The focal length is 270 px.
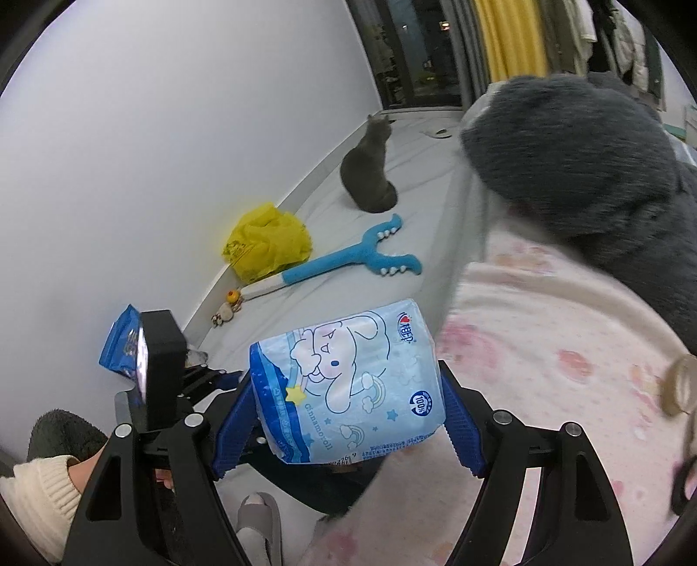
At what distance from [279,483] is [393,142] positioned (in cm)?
174.2

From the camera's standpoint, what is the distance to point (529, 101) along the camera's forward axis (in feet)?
0.393

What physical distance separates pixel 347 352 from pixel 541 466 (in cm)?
8.6

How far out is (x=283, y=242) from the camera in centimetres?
91.1

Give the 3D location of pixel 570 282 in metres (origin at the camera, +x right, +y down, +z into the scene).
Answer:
(0.168, -0.008, 0.151)

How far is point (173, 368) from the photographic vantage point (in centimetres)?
14.0

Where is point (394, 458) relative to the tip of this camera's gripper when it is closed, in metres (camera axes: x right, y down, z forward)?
(0.036, 0.094, 0.053)

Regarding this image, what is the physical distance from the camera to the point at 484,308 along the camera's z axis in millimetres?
191

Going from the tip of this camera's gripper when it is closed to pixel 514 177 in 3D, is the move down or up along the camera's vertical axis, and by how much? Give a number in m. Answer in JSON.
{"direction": "up", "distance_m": 0.132}

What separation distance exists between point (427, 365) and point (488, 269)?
0.456 ft

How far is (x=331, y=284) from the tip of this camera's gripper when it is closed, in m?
0.754

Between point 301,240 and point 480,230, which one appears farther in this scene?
point 301,240

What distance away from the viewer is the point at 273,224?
966 mm

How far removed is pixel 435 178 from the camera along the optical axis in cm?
109.0

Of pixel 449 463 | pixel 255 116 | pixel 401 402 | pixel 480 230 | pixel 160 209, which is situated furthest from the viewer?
pixel 255 116

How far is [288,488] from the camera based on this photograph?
27.9 centimetres

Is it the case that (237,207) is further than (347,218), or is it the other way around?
(347,218)

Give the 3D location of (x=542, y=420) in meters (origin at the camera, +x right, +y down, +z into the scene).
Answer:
(0.119, 0.077, 0.117)

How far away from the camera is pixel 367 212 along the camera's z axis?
106.5cm

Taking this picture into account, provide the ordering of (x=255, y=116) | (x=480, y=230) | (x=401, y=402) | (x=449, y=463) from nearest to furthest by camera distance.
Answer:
(x=401, y=402) → (x=449, y=463) → (x=480, y=230) → (x=255, y=116)

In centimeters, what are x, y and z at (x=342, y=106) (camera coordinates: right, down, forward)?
(-3.4, -118.3, 139.6)

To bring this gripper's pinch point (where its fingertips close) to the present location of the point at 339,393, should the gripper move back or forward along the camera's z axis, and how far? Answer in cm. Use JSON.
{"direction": "back", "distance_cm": 3.1}

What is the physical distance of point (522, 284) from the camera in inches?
6.97

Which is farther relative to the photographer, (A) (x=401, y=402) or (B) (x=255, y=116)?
(B) (x=255, y=116)

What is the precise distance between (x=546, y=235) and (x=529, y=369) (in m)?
0.132

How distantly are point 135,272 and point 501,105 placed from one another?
948mm

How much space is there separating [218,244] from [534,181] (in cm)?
100.1
